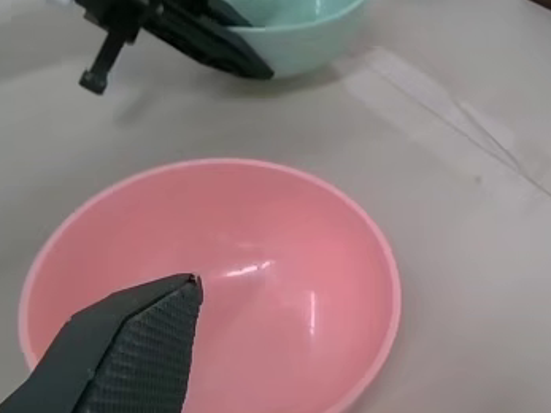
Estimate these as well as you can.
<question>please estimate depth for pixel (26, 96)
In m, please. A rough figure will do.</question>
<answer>approx. 0.39 m</answer>
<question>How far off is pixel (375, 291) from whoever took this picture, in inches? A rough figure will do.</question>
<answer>approx. 10 in</answer>
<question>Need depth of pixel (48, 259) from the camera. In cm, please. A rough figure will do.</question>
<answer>approx. 24 cm</answer>
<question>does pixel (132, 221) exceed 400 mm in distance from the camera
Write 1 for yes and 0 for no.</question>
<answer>0</answer>
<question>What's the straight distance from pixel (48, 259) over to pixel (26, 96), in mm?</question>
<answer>approx. 186 mm</answer>
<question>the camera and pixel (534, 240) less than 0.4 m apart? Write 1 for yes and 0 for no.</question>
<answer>1</answer>
